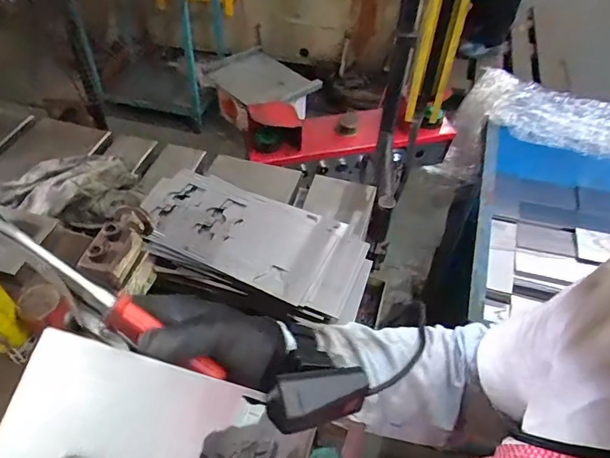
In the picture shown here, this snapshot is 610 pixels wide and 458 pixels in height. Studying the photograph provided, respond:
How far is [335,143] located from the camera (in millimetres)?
1249

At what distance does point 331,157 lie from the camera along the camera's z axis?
126.3cm

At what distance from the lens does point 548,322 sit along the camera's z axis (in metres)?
0.295

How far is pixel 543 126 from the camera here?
61.00 inches

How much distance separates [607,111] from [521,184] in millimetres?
324

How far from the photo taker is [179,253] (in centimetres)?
59.5

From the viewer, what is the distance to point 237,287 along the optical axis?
1.896 ft

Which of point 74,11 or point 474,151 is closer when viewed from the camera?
point 74,11

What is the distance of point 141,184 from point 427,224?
1.670m

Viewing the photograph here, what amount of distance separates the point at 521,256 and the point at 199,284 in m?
1.210

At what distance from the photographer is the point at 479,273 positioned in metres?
1.166

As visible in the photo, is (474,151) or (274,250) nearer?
(274,250)

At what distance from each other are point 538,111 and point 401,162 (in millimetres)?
524

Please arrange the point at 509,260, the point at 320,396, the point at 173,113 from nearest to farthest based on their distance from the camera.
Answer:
the point at 320,396
the point at 509,260
the point at 173,113

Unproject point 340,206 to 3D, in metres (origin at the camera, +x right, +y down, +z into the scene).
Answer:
(0.055, -0.036, 0.731)

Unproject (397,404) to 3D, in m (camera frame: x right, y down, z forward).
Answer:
(0.073, 0.141, 0.379)

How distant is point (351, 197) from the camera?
77.0cm

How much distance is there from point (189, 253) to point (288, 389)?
0.329 metres

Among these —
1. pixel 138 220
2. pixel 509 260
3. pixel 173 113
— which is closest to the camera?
pixel 138 220

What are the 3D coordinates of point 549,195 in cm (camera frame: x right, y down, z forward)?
(81.5, -11.2, 163.0)

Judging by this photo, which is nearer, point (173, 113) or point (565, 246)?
point (565, 246)

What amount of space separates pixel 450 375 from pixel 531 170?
1.414 meters

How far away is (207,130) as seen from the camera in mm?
2411
